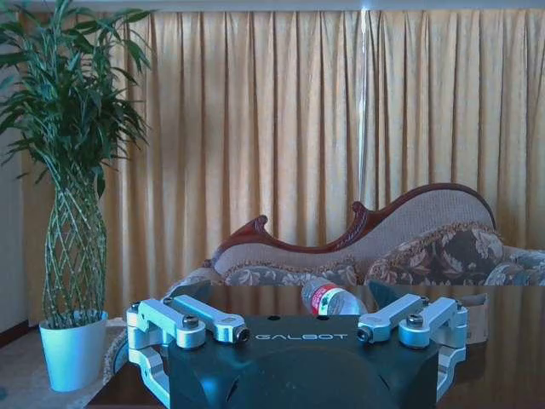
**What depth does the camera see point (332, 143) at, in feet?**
8 ft

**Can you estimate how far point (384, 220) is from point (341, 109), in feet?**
3 ft

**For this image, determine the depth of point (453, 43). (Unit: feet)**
8 ft

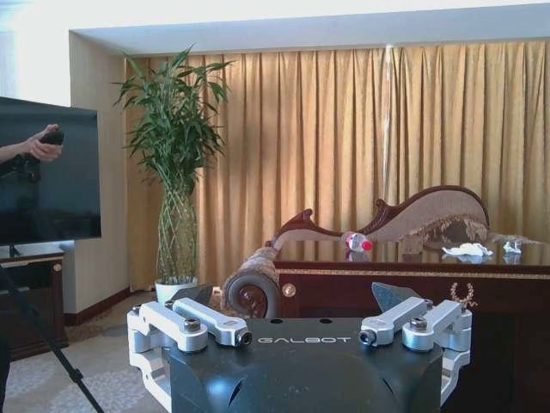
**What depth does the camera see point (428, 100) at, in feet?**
10 ft

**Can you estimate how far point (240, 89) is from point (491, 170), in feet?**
8 ft

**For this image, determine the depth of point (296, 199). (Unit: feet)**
11 ft

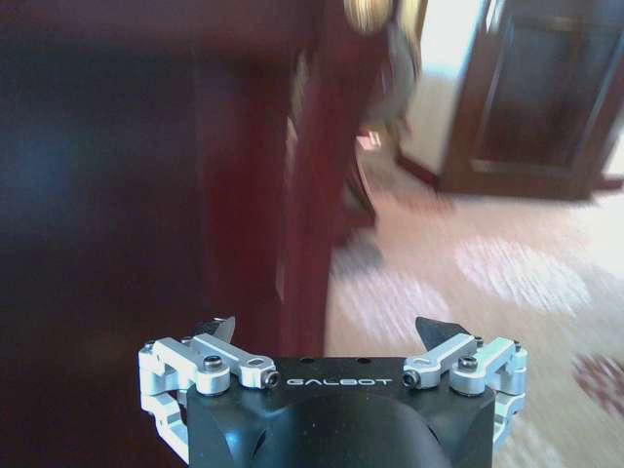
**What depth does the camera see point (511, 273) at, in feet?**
4 ft

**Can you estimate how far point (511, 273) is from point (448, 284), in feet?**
1 ft

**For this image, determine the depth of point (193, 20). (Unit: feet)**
1 ft

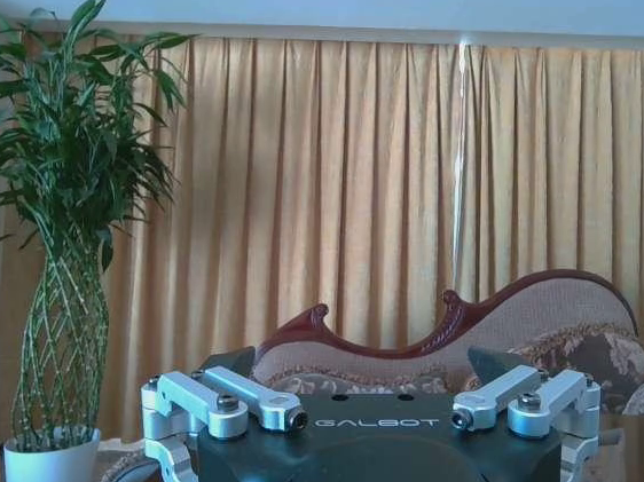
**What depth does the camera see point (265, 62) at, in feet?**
8 ft

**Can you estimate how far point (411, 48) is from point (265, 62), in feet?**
3 ft

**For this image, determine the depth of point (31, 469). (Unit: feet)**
5 ft

